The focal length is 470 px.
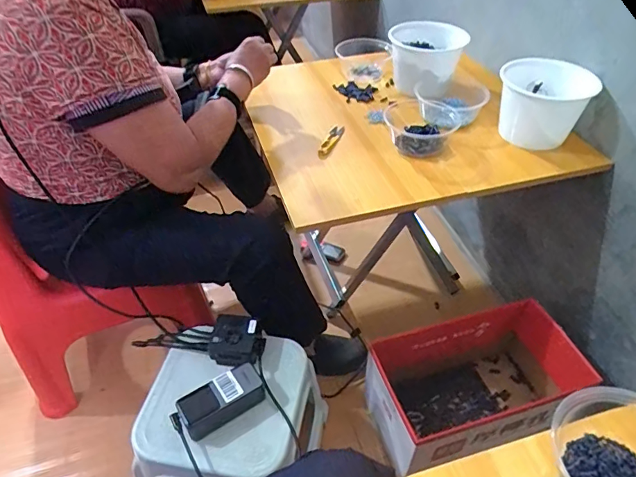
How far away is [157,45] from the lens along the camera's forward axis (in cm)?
183.6

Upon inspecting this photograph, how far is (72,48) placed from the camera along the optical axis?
0.681 metres

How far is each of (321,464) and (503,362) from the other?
75.9 centimetres

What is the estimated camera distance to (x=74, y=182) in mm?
796

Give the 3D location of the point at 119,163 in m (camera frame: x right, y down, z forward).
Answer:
(-0.343, -0.130, 0.810)

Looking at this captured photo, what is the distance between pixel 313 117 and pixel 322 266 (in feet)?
1.403

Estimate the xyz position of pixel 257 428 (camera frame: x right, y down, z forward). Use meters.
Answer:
(-0.096, 0.303, 0.747)

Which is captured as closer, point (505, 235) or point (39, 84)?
point (39, 84)

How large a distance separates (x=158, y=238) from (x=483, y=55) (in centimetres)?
88.9

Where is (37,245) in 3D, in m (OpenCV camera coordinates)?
(-0.525, 0.012, 0.875)

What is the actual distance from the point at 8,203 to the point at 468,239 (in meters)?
1.154

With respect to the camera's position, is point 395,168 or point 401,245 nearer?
point 395,168

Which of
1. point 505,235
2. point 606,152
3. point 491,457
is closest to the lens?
point 491,457

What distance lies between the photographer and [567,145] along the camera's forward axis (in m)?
0.890

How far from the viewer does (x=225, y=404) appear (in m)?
0.730

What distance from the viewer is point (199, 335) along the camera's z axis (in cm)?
85.8

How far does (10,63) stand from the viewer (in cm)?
69.1

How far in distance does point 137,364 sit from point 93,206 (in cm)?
45.6

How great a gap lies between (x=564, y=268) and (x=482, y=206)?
0.309m

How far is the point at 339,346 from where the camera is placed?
3.658ft

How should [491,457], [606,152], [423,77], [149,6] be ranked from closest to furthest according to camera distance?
[491,457]
[606,152]
[423,77]
[149,6]

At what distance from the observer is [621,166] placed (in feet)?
2.749

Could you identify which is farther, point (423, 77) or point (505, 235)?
point (505, 235)
